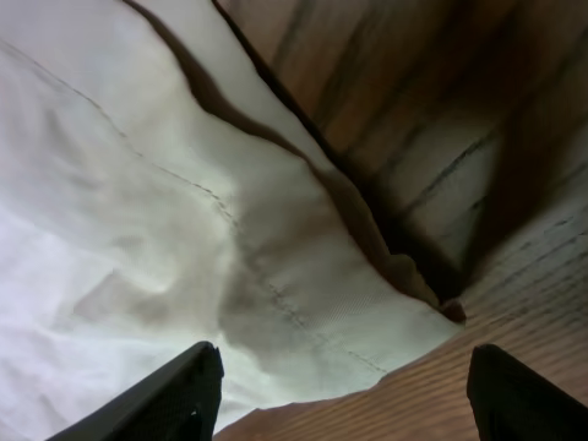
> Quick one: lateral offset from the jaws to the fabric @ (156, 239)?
50 millimetres to the left
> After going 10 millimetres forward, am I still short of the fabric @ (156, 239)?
yes
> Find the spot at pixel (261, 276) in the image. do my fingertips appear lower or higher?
lower
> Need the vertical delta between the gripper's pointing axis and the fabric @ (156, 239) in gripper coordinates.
22 millimetres up
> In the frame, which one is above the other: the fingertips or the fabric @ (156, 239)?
the fabric @ (156, 239)
